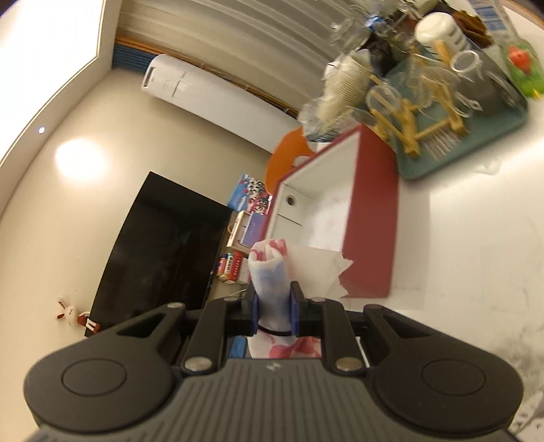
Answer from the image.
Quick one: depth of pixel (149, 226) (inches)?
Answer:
63.2 inches
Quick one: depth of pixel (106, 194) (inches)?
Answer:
61.1 inches
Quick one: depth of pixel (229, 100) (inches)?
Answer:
73.1 inches
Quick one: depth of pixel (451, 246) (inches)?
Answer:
10.6 inches
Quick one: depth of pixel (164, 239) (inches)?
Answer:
64.4 inches
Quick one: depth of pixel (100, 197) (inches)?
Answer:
59.9 inches
